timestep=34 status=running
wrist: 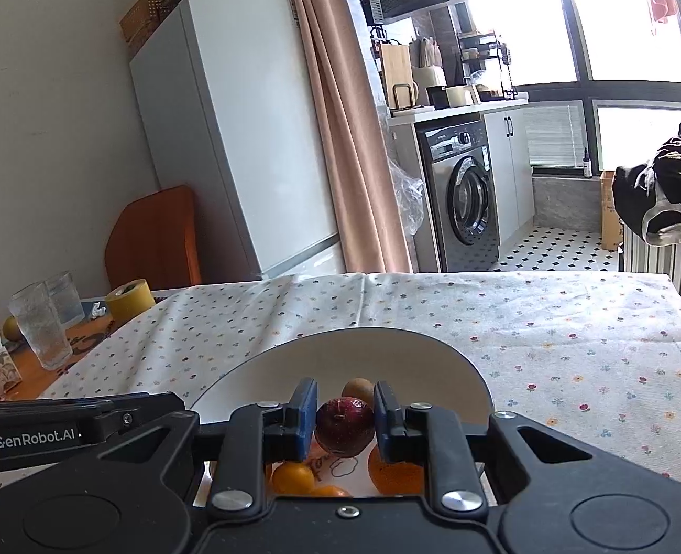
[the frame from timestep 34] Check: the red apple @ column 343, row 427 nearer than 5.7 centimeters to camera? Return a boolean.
False

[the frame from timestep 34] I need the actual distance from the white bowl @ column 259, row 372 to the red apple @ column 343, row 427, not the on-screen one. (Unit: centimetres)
20.2 centimeters

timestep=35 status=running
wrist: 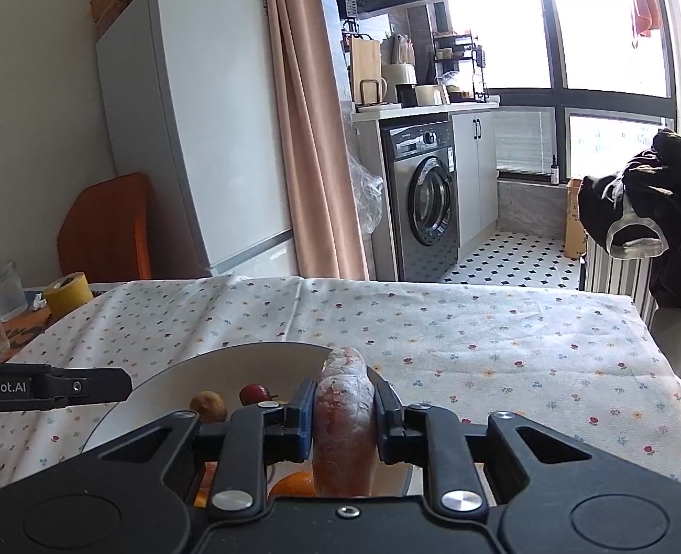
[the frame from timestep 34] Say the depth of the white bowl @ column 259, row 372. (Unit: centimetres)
30.2 centimeters

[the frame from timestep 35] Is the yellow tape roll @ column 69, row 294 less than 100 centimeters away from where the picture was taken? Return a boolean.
True

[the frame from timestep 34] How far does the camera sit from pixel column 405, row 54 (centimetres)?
152.2 centimeters

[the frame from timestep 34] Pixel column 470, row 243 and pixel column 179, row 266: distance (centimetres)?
136.2 centimeters

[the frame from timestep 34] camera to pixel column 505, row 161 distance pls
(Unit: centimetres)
209.2 centimeters

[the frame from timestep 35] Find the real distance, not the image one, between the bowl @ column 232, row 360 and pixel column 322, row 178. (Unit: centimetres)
102.9 centimeters

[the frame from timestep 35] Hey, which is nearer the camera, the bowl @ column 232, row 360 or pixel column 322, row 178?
The bowl @ column 232, row 360

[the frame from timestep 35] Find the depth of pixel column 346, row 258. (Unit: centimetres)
136.2 centimeters

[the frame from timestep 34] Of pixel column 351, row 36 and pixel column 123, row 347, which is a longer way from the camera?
Pixel column 351, row 36

